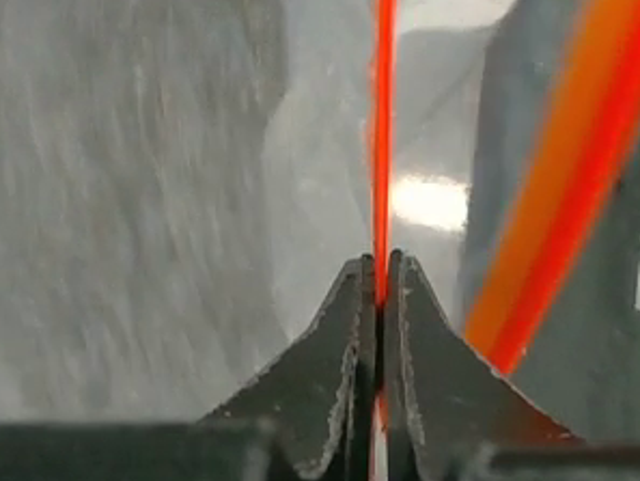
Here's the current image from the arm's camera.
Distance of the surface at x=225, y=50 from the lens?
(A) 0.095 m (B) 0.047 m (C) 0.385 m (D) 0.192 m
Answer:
C
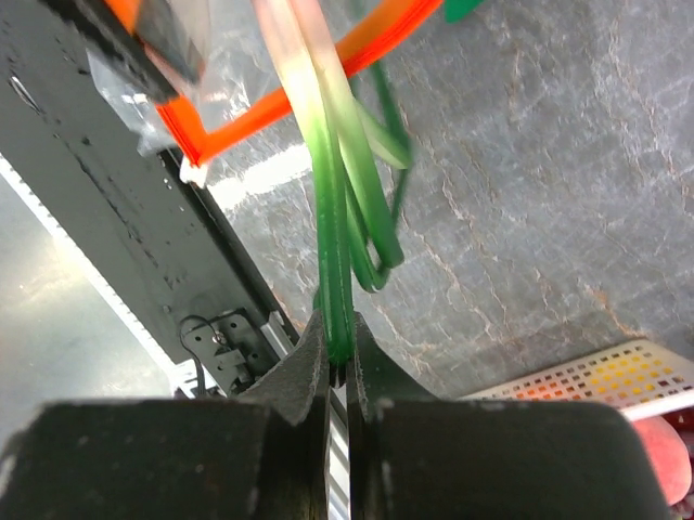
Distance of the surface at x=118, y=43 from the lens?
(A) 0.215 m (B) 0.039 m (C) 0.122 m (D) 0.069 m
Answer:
D
